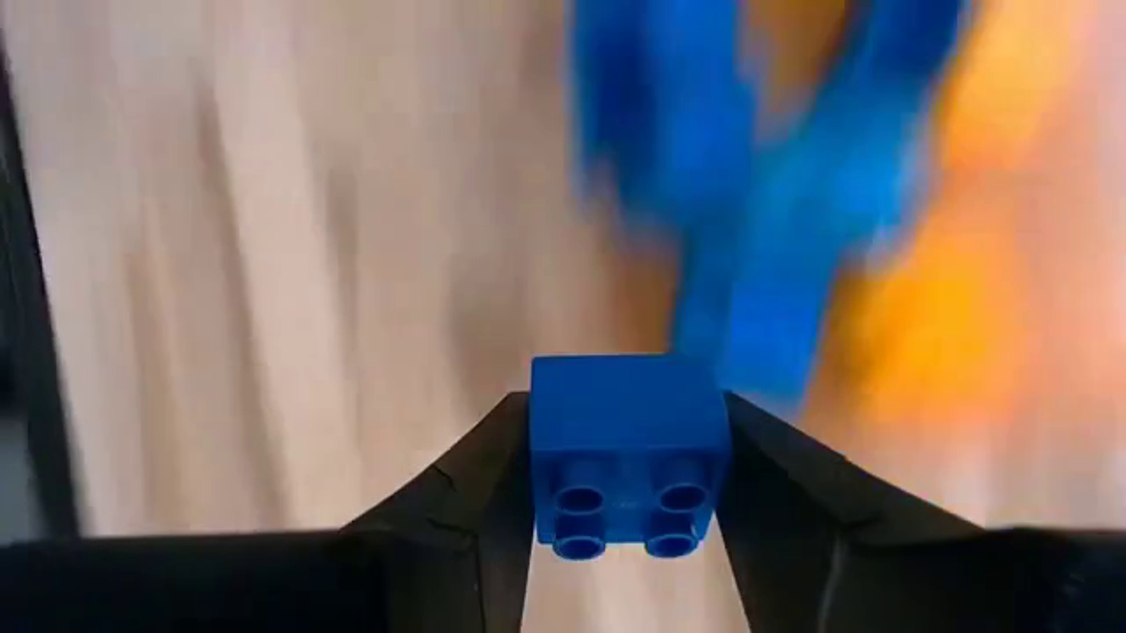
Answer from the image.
Seen from the camera, the blue block at (627, 412) lies at a depth of 89 mm.
The width across the blue block at (627, 412) works out to 30 mm.
